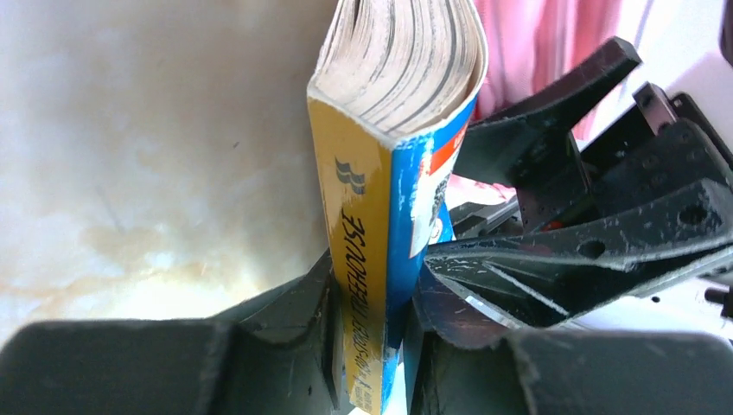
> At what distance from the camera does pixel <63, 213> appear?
Approximately 11 cm
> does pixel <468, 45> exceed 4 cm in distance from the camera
Yes
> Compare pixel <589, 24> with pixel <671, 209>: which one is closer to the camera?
Pixel <671, 209>
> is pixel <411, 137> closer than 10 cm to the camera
Yes
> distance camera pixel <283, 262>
Approximately 19 cm
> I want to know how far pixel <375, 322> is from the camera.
Approximately 11 cm
